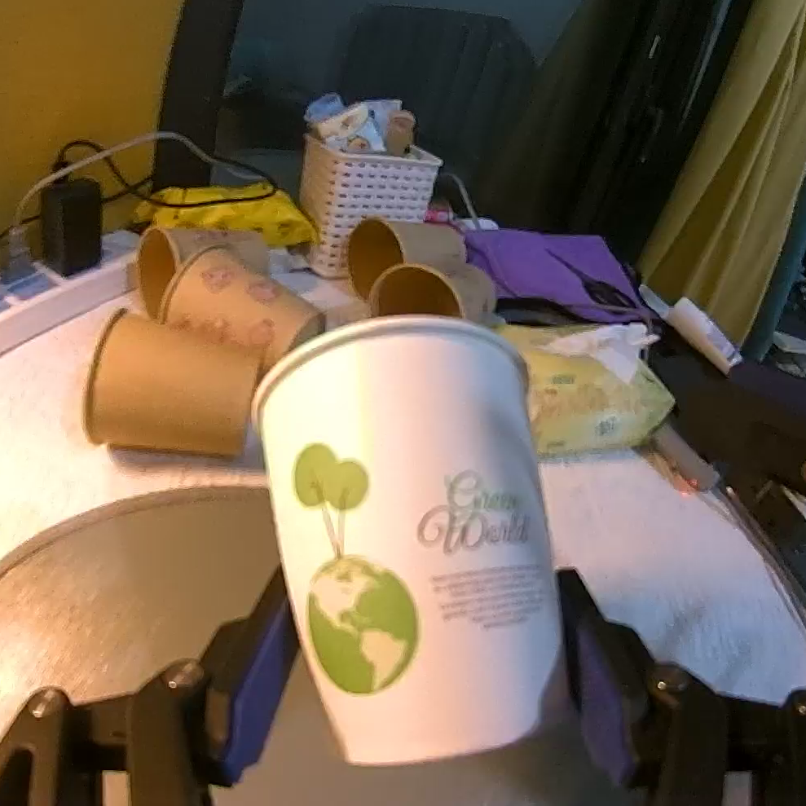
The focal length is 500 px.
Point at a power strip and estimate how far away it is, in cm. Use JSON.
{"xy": [39, 301], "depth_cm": 25.9}
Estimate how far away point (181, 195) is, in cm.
32.4
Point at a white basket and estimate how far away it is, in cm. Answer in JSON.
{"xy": [342, 187], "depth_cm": 35.6}
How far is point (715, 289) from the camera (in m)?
0.861
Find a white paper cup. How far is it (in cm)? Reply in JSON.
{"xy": [392, 425], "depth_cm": 9.3}
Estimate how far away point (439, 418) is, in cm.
9.5
